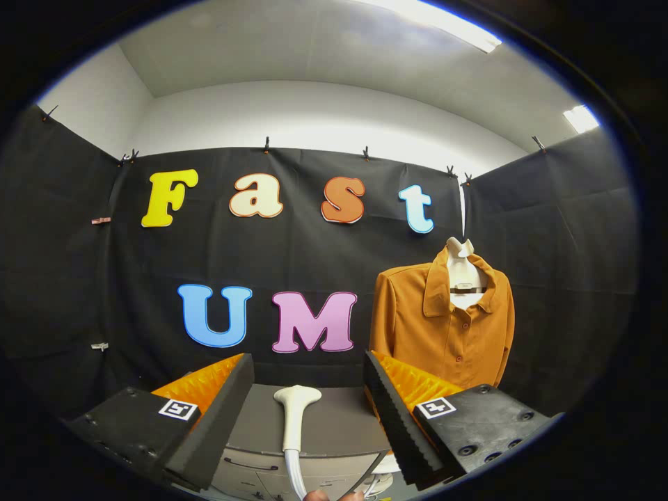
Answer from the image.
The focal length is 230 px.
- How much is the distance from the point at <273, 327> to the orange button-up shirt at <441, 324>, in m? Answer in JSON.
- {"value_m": 0.679}
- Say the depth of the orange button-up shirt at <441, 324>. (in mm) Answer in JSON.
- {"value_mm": 427}
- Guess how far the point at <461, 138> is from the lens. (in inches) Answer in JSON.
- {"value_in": 53.4}
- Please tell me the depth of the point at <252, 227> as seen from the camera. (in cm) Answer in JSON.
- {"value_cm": 89.4}
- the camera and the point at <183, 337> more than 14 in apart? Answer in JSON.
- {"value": true}
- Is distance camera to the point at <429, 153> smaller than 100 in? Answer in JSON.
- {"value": true}
